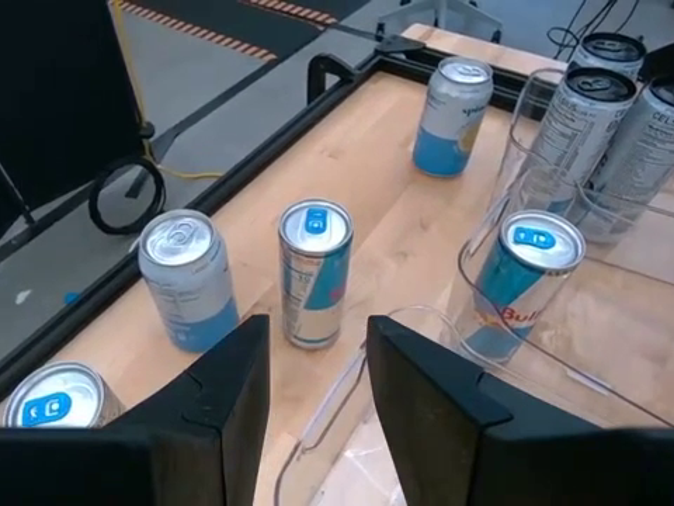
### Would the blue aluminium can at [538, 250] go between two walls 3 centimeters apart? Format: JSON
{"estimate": false}

